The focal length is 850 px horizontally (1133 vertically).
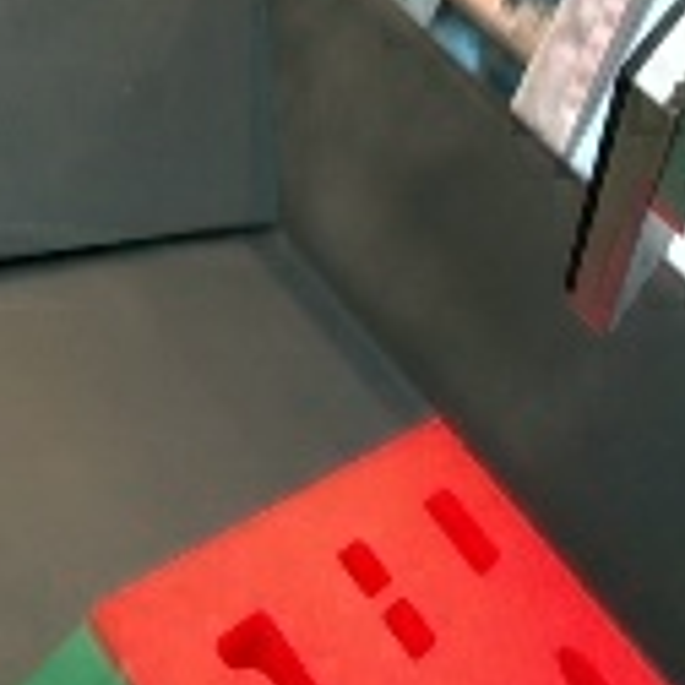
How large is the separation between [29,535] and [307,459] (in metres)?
0.159

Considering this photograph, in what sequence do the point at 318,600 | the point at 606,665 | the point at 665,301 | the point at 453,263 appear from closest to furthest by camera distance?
the point at 318,600 < the point at 606,665 < the point at 665,301 < the point at 453,263

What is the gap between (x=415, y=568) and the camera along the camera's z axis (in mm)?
362

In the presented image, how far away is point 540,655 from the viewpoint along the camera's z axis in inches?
14.55

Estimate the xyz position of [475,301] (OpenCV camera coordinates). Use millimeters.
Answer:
(87, -20, 551)

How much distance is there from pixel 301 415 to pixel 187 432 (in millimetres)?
80

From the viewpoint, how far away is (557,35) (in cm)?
57.7

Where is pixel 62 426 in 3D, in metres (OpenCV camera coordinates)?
(-0.123, 0.027, 0.382)

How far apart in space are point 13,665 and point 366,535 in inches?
5.41

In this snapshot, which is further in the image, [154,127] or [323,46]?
[323,46]

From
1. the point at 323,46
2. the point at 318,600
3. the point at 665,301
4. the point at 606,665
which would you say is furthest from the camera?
the point at 323,46

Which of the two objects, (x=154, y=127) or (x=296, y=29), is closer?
(x=154, y=127)

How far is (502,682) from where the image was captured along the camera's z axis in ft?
1.134

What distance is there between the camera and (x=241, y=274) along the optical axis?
543 mm

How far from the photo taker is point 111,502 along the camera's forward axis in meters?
0.370

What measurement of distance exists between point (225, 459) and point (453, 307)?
0.637 ft

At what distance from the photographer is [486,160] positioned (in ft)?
1.804

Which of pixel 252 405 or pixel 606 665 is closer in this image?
pixel 606 665

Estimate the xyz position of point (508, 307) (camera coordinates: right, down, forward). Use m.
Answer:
(0.106, -0.018, 0.543)

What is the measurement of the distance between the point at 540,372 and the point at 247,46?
26.7 cm

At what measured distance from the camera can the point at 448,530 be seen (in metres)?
0.415

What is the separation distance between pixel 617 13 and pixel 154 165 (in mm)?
311

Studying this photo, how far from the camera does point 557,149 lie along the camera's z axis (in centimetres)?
57.0
